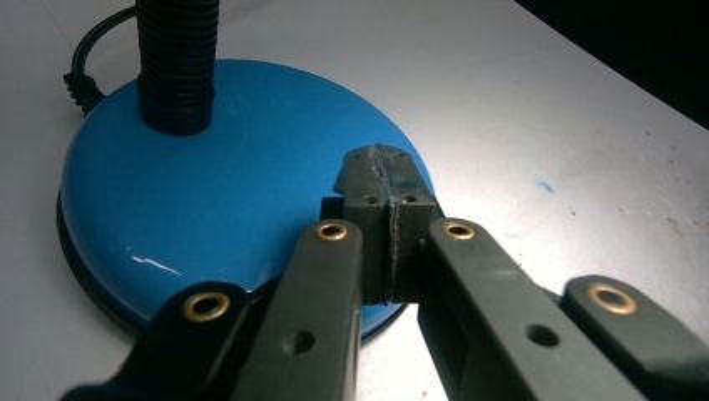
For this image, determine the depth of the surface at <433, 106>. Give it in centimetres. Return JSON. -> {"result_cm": 25.2}
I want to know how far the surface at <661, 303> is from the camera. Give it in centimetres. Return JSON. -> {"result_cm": 19.5}
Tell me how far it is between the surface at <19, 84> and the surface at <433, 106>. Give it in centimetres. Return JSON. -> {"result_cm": 22.1}
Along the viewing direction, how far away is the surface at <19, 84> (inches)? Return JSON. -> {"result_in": 6.0}
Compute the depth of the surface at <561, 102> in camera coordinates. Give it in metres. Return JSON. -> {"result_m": 0.327}
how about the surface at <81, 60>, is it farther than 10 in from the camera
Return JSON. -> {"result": false}
